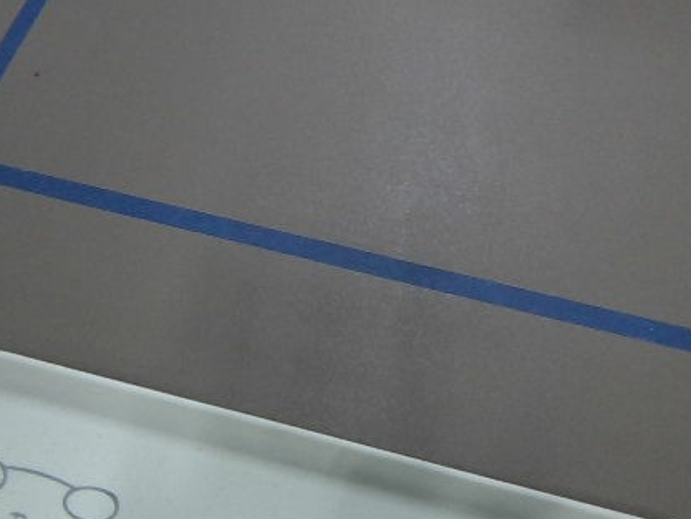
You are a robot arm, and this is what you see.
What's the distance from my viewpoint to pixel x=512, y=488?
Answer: Approximately 27.5 cm.
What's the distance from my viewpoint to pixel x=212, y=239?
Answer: Approximately 31.9 cm.
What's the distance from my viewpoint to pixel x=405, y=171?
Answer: Approximately 34.3 cm.
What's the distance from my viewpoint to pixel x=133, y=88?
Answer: Approximately 35.3 cm.
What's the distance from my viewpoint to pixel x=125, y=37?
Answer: Approximately 36.8 cm.
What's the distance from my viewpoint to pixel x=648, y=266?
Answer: Approximately 32.9 cm.
